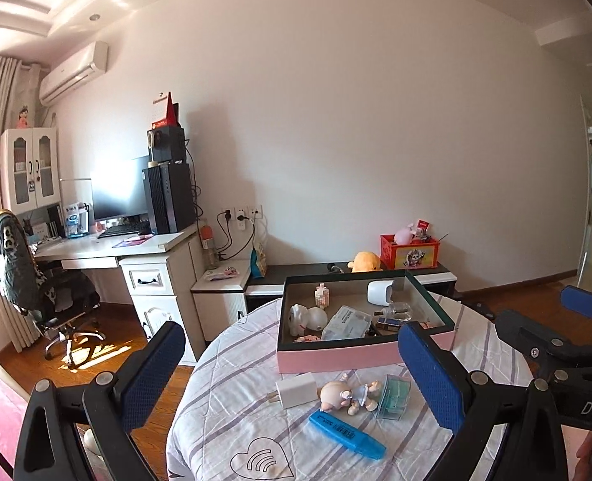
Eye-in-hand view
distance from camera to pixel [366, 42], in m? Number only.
1.28

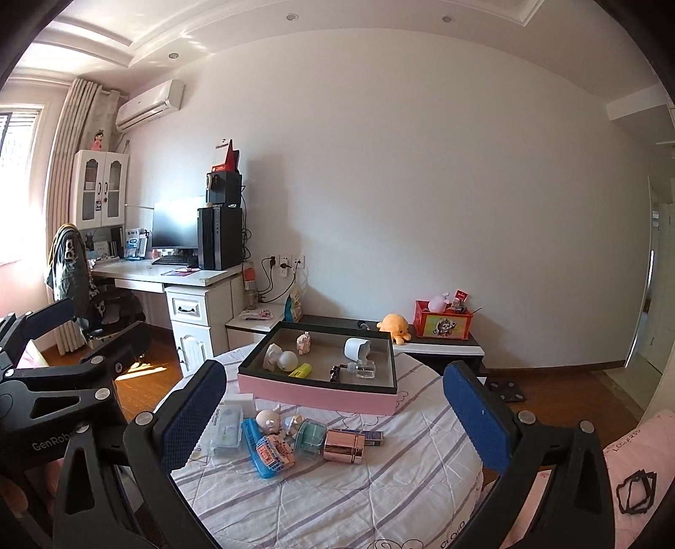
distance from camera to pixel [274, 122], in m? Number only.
1.49

